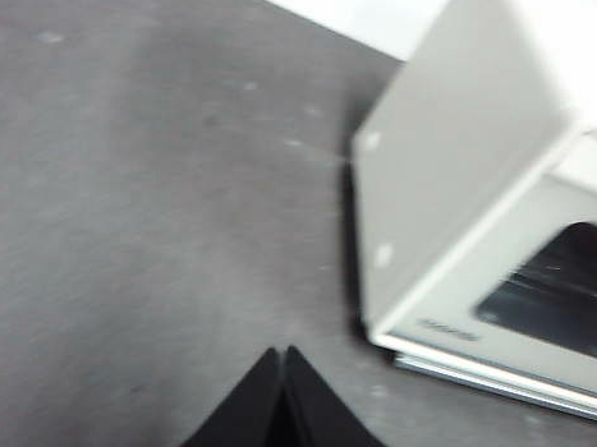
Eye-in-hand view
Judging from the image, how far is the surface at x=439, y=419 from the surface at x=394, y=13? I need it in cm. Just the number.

51.0

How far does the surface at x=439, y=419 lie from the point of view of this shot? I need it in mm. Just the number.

377

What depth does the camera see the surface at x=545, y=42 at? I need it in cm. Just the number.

28.8

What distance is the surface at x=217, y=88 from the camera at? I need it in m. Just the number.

0.528

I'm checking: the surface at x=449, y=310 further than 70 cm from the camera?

No.

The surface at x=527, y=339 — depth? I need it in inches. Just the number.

14.1

